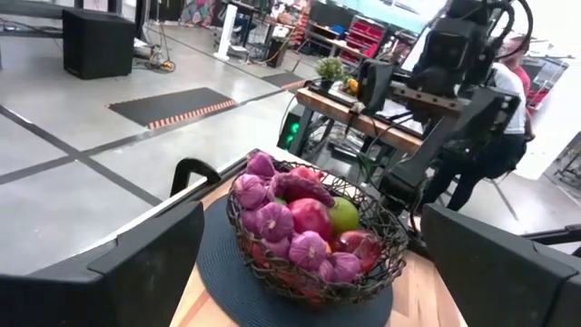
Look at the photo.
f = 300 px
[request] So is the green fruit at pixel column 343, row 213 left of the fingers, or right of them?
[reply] Right
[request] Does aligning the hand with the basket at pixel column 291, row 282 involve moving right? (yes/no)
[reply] No
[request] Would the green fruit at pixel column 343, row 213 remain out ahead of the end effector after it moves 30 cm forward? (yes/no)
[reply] Yes
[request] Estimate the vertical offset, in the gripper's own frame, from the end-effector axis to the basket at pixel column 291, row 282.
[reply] Down 226 mm
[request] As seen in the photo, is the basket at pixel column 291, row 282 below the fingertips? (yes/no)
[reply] Yes
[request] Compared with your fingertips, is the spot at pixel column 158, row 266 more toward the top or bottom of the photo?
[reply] Bottom
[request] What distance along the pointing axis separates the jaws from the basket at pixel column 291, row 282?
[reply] Around 222 mm
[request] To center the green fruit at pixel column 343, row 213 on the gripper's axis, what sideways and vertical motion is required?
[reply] Right 82 mm, then down 211 mm
